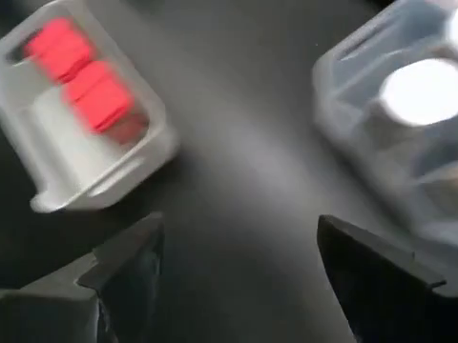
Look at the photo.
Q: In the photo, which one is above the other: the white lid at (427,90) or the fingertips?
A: the white lid at (427,90)
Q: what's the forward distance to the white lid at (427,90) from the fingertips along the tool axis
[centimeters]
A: 12.8
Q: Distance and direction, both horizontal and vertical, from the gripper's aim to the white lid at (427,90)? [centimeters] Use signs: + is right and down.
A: (14.0, -3.4)
